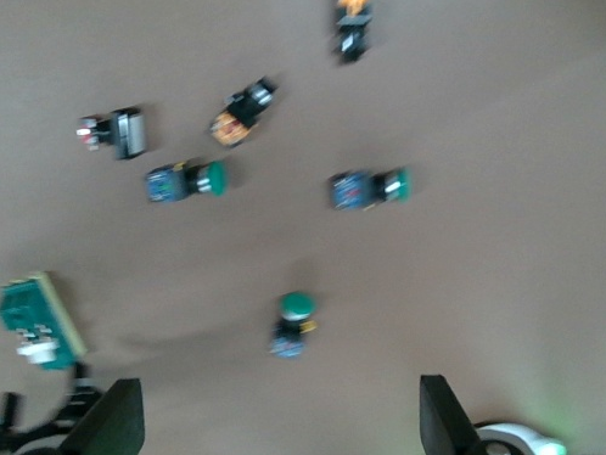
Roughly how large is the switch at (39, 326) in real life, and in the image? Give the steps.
Actual span ≈ 12.3 cm
Edges: (15, 280), (62, 369)
Span in pixels = √((62 − 15)² + (369 − 280)²) = 101 px
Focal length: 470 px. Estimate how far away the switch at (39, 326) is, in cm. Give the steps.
Distance from the camera = focal length × actual span ÷ span in pixels = 470 × 12.3 ÷ 101 = 57.2 cm
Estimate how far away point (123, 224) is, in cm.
54.3
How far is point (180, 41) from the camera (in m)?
0.475
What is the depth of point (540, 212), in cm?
54.3
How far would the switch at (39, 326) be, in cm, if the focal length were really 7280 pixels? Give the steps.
Distance from the camera = focal length × actual span ÷ span in pixels = 7280 × 12.3 ÷ 101 = 886.6 cm
